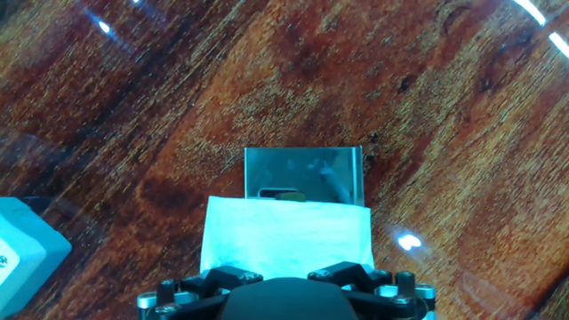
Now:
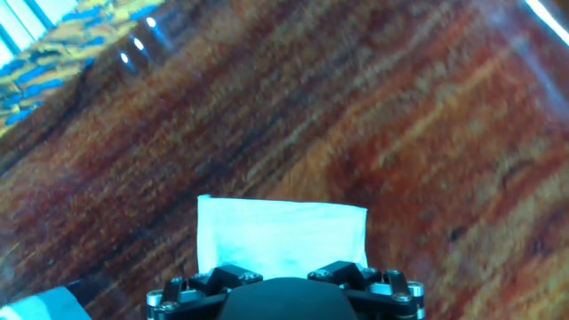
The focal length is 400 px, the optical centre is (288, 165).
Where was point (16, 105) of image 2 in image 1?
out of view
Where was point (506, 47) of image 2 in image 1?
out of view
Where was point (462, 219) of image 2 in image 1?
[412, 69]
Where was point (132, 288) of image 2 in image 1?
[88, 188]
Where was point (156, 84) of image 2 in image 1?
out of view
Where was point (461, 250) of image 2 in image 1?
[415, 99]
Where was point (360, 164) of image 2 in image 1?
[305, 30]
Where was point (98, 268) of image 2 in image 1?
[49, 175]
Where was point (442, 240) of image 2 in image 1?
[395, 93]
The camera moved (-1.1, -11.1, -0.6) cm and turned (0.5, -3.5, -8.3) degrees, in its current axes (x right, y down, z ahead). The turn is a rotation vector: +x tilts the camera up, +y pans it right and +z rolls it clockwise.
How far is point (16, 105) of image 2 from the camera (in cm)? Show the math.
In image 1: out of view, so can't triangulate
Estimated depth ≈ 37.8 cm
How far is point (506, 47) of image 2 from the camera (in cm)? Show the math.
In image 1: out of view, so can't triangulate
Estimated depth ≈ 36.7 cm
